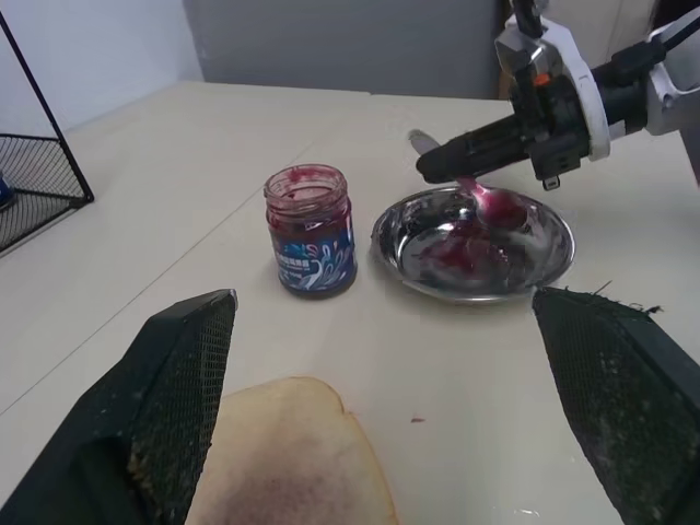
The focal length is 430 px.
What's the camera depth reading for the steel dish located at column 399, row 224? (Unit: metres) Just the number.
0.341

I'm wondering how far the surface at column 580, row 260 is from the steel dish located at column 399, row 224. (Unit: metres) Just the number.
0.135

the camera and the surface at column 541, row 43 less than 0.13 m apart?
No

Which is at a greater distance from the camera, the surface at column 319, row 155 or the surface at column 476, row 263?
surface at column 319, row 155

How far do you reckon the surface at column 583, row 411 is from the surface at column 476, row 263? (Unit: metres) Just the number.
0.242

